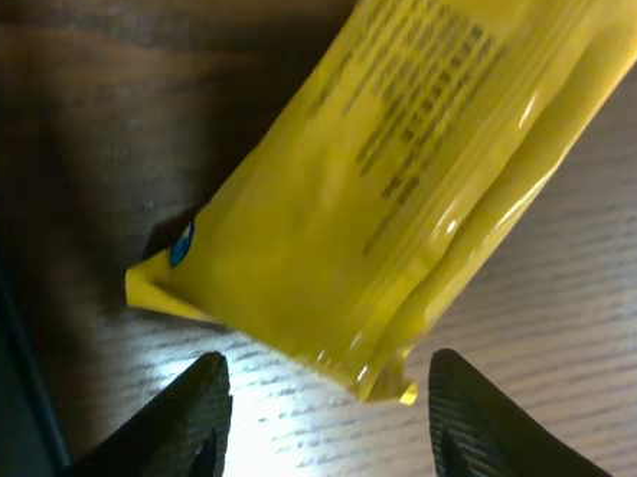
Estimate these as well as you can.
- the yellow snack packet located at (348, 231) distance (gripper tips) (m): 0.037
